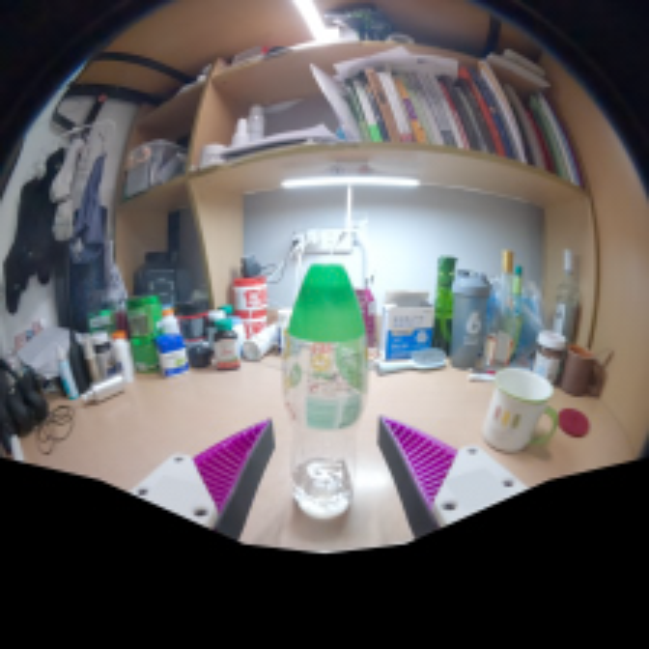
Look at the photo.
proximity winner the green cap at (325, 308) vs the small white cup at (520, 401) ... the green cap
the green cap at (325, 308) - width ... 0.04 metres
